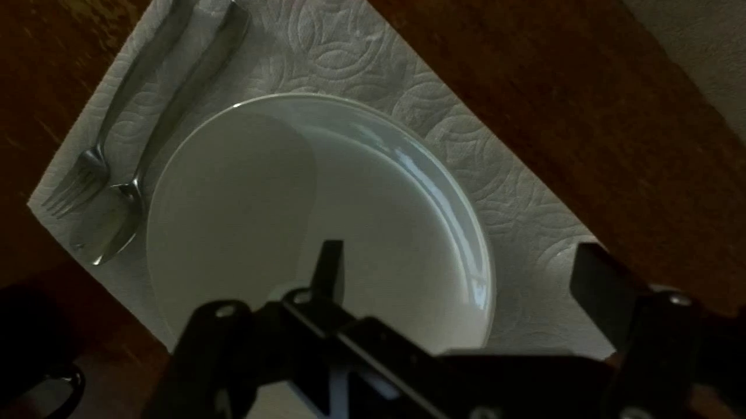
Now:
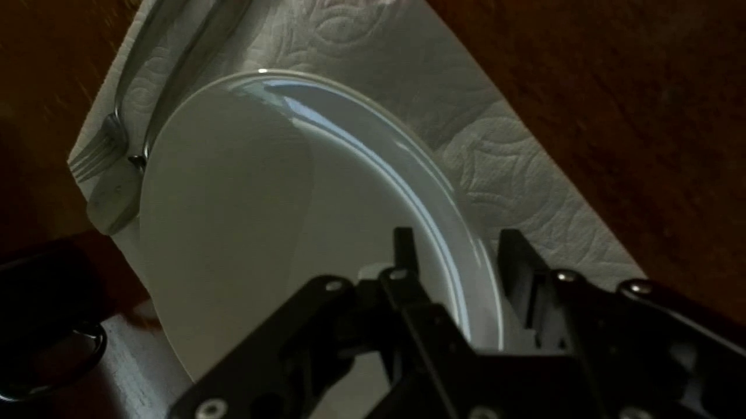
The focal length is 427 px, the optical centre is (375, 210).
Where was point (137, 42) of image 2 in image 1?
[125, 79]
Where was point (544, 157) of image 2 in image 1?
[494, 139]
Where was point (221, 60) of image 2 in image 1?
[218, 91]
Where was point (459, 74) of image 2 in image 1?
[427, 88]
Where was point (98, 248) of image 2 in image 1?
[64, 287]
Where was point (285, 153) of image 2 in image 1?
[293, 160]
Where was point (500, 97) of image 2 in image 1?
[458, 101]
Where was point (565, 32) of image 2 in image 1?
[494, 57]
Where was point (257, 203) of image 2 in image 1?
[267, 206]
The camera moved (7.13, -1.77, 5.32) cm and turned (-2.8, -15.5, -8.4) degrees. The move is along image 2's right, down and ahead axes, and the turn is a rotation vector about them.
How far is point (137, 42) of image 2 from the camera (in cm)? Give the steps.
In image 1: (125, 79)
Lens distortion: small
Without the rotation = (125, 79) rotated by (2.8, 15.5, 8.4) degrees = (279, 46)
Disparity in x = 279 - 137 = 142 px
Pixels from centre = 279 - 375 = -96 px
Depth = (focal length × move right - pixels from centre × move ahead) / disparity = (427 × 7.13 - (-96) × 5.32) / 142 = (3044.51 - (-510.72)) / 142 = 3555.23 / 142 = 25.0 cm
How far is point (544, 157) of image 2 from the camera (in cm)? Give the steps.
In image 1: (494, 139)
Lens distortion: small
Without the rotation = (494, 139) rotated by (2.8, 15.5, 8.4) degrees = (646, 137)
Disparity in x = 646 - 544 = 102 px
Pixels from centre = 646 - 375 = 271 px
Depth = (focal length × move right - pixels from centre × move ahead) / disparity = (427 × 7.13 - 271 × 5.32) / 102 = (3044.51 - 1441.72) / 102 = 1602.79 / 102 = 15.7 cm
